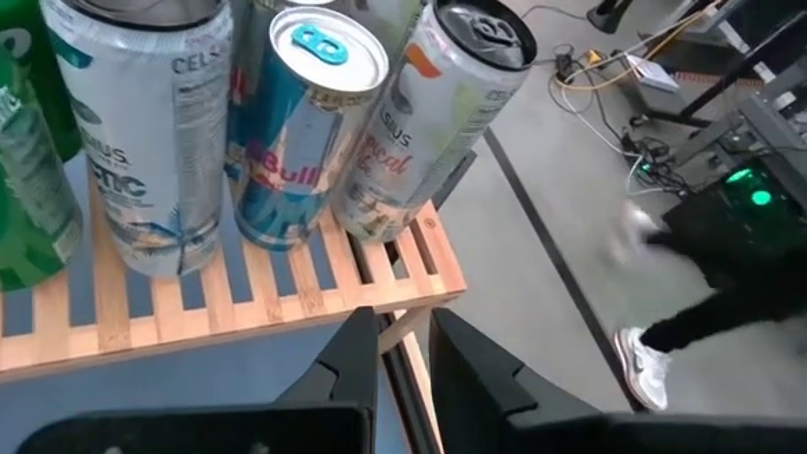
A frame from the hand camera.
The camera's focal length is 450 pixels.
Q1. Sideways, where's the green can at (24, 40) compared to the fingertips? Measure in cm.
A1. Left: 15.9 centimetres

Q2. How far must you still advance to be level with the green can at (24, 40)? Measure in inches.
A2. 4.4 inches

